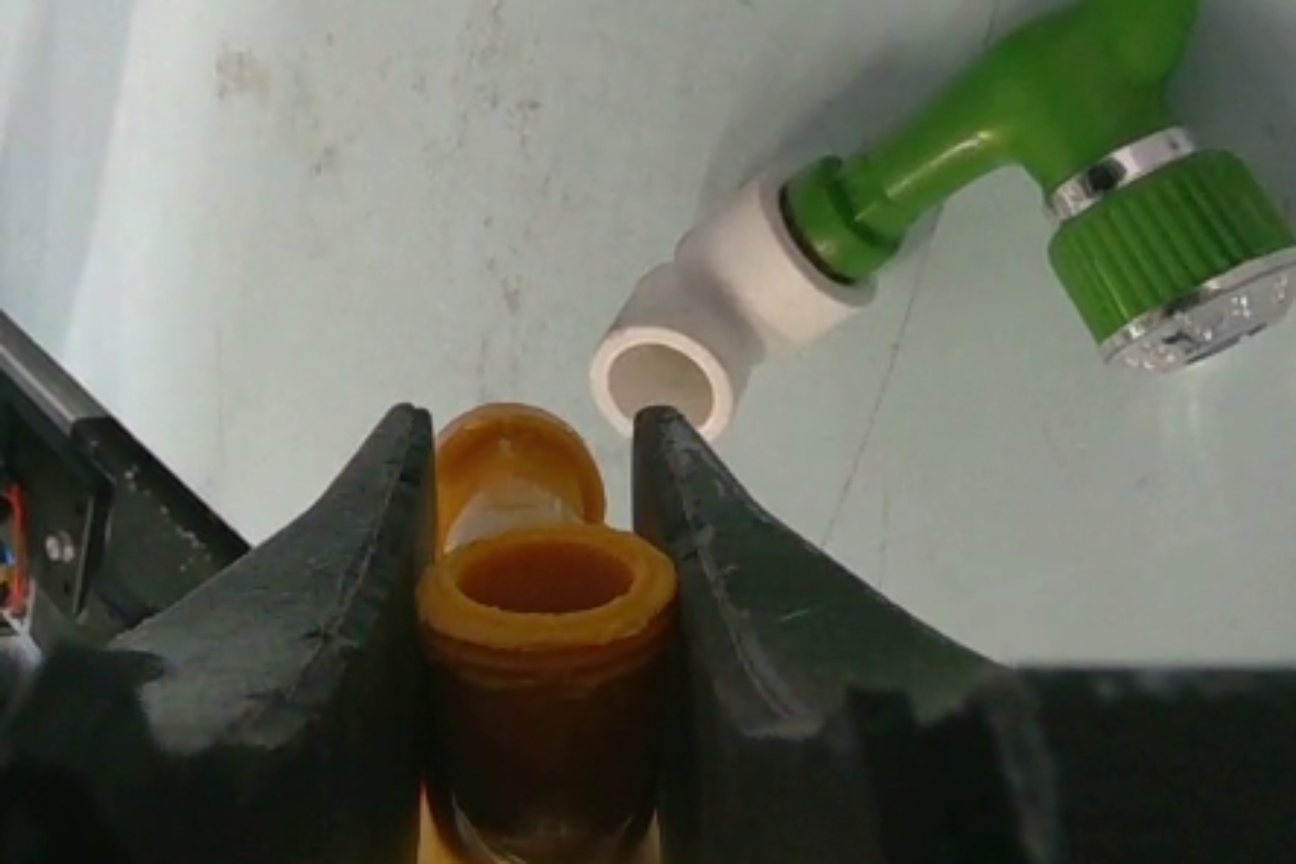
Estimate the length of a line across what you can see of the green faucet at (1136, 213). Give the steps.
True size ≈ 7.0 cm
Edge pixels: (986, 54), (1250, 334)
Size in the image = √((1250 - 986)² + (334 - 54)²) = 385 px
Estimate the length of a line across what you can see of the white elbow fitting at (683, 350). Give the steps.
True size ≈ 5.8 cm
Edge pixels: (607, 418), (798, 250)
Size in the image = √((798 - 607)² + (418 - 250)²) = 254 px
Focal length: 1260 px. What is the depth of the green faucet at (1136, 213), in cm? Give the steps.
Depth = focal length × true size / size in the image = 1260 × 7.0 / 385 = 22.9 cm
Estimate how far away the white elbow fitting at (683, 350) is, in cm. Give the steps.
Depth = focal length × true size / size in the image = 1260 × 5.8 / 254 = 28.8 cm
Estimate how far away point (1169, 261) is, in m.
0.214
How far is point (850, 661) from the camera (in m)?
0.075
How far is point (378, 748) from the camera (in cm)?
8.8
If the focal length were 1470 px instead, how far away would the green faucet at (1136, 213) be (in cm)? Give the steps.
Depth = focal length × true size / size in the image = 1470 × 7.0 / 385 = 26.7 cm
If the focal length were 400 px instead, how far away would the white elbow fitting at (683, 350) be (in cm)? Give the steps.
Depth = focal length × true size / size in the image = 400 × 5.8 / 254 = 9.1 cm
